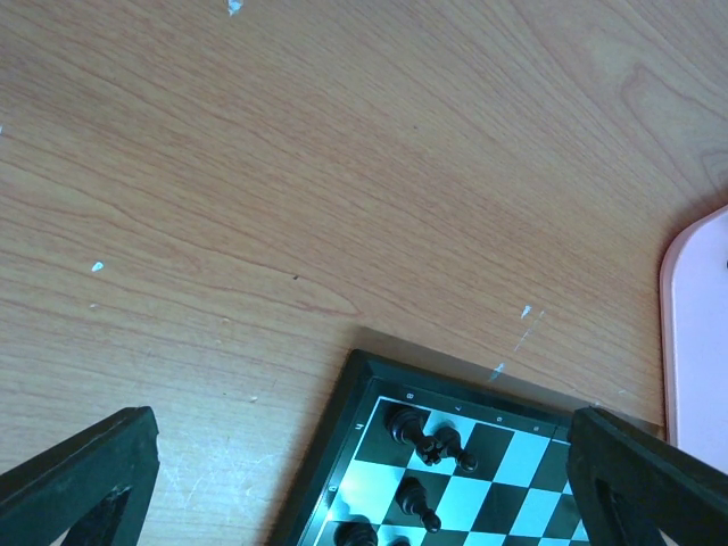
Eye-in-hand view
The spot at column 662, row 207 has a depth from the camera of 28 centimetres.
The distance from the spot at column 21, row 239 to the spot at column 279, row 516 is 16 centimetres.
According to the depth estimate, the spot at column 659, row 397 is 33 centimetres from the camera.
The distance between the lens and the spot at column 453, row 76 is 20 centimetres.
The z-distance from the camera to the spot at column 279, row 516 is 21 centimetres.
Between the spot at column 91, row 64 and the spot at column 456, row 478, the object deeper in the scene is the spot at column 456, row 478.
